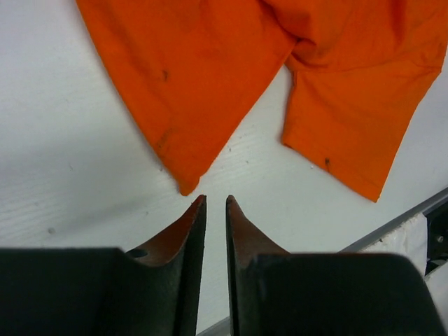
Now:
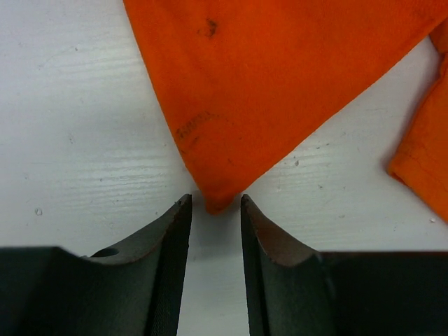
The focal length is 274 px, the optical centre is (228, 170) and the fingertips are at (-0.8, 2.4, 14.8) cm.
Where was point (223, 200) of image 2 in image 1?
[191, 184]
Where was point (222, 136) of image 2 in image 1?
[184, 142]
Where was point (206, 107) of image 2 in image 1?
[170, 125]
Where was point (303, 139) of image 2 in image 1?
[230, 135]
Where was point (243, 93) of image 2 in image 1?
[191, 113]
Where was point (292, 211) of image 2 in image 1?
[234, 181]
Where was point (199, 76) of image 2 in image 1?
[162, 107]
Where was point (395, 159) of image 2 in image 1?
[284, 135]
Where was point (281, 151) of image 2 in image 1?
[220, 145]
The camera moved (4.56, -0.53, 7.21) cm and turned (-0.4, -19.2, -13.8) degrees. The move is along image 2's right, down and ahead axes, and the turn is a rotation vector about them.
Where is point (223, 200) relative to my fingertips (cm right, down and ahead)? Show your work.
Same point in image 1: (191, 184)
Lens distortion: small
Without the rotation = (191, 184) rotated by (0.4, 19.2, 13.8) degrees = (281, 184)
Shift in x = 281 − 223 = 58 px
Pixels from centre = 281 − 228 = 53 px
Depth = (focal length × move right − pixels from centre × move ahead) / shift = (274 × 4.56 − 53 × 7.21) / 58 = (1249.44 − 382.13) / 58 = 867.31 / 58 = 15.0 cm
Right of the camera = (x − centre x) × depth / focal length = (223 − 228) × 15.0 / 274 = -0.3 cm
Down from the camera = (y − centre y) × depth / focal length = (200 − 170) × 15.0 / 274 = 1.6 cm
From the fingertips = (right, down, depth) − fingertips = (-0.3, 1.6, 15.0) − (-0.8, 2.4, 14.8) = (0.5, -0.8, 0.2) cm
Between the fingers? maybe
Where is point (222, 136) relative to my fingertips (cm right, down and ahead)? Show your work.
Same point in image 1: (184, 142)
Lens distortion: small
Without the rotation = (184, 142) rotated by (0.4, 19.2, 13.8) degrees = (284, 141)
Shift in x = 284 − 222 = 62 px
Pixels from centre = 284 − 228 = 56 px
Depth = (focal length × move right − pixels from centre × move ahead) / shift = (274 × 4.56 − 56 × 7.21) / 62 = (1249.44 − 403.76) / 62 = 845.68 / 62 = 13.6 cm
Right of the camera = (x − centre x) × depth / focal length = (222 − 228) × 13.6 / 274 = -0.3 cm
Down from the camera = (y − centre y) × depth / focal length = (136 − 170) × 13.6 / 274 = -1.7 cm
From the fingertips = (right, down, depth) − fingertips = (-0.3, -1.7, 13.6) − (-0.8, 2.4, 14.8) = (0.5, -4.1, -1.2) cm
Between the fingers? no
